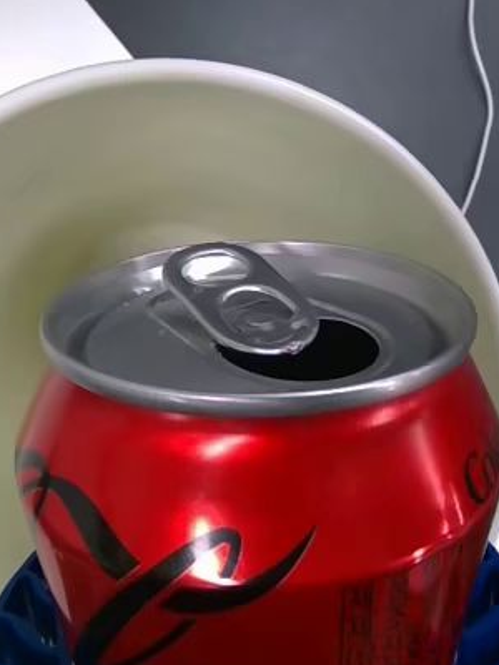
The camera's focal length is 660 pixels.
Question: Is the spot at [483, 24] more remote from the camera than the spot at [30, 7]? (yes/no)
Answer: yes

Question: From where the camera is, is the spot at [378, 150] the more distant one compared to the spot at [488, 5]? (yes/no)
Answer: no

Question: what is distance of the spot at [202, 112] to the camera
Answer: 7.7 in

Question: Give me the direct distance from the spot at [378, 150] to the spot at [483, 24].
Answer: 47.9 in

